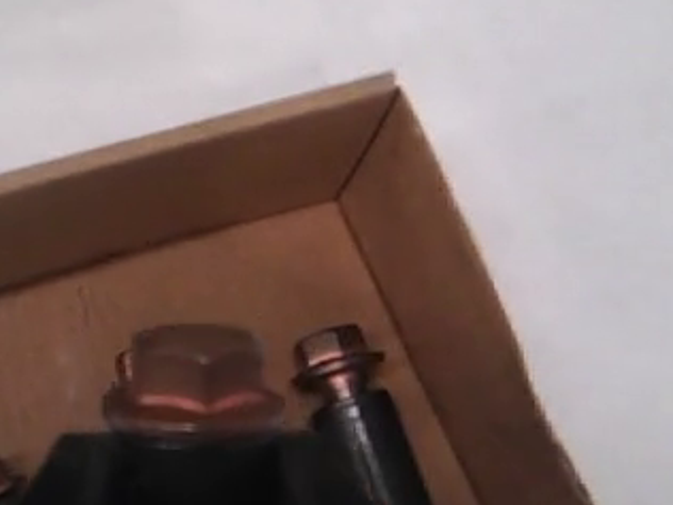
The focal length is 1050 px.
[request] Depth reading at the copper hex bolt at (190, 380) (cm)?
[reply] 11.0cm
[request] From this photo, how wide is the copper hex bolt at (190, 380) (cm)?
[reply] 1.6cm
